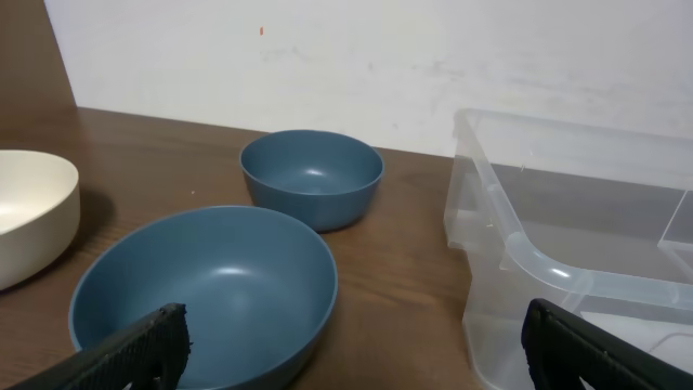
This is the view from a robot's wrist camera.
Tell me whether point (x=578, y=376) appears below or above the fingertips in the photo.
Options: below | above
below
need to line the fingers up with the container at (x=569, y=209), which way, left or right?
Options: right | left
right
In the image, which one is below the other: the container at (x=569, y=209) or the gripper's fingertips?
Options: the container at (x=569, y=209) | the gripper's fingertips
the gripper's fingertips
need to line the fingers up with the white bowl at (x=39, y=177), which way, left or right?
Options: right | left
left
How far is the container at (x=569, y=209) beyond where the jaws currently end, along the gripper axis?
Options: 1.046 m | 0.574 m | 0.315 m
0.315 m
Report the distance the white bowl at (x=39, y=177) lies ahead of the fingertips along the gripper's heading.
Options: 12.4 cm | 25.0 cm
25.0 cm
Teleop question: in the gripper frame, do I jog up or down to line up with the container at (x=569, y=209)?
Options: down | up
down
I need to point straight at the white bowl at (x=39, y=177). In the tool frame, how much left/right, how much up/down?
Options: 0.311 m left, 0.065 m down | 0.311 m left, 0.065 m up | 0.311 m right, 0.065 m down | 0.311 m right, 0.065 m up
0.311 m left, 0.065 m down
